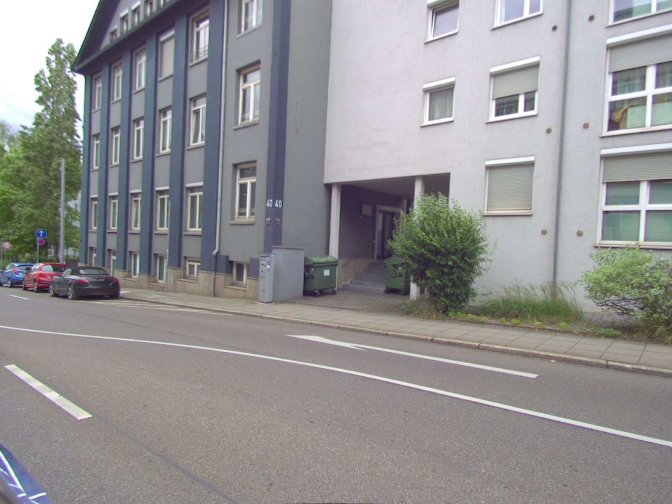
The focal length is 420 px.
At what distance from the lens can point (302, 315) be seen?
1190 cm

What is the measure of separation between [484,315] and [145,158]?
60.9ft

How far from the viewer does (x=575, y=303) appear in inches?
392

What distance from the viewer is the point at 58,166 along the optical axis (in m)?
35.6

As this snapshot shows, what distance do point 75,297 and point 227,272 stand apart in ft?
19.9

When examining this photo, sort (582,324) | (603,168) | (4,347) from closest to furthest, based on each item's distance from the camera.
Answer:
(4,347) → (582,324) → (603,168)

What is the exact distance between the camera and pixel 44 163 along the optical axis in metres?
36.2

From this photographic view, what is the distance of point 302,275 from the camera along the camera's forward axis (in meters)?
15.3

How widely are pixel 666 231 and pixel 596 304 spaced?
228 cm

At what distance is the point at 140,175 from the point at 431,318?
59.9ft

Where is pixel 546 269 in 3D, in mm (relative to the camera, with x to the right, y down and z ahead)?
(5751, 472, 11477)

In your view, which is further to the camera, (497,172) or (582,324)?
(497,172)

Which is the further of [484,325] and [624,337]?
[484,325]

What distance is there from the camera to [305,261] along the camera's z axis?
50.5 ft

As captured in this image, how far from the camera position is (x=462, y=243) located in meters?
10.4

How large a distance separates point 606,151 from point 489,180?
10.1 feet

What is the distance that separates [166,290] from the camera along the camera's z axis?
1950 cm

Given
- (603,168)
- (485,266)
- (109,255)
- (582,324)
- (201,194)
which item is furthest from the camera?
(109,255)

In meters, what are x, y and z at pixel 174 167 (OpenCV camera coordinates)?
(-7.59, -3.85, 19.67)

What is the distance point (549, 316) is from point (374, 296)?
6930mm

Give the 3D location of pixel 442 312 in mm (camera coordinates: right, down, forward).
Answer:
(2730, 1509, 10815)

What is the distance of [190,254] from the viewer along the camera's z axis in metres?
18.9

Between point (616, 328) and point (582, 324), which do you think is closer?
point (616, 328)
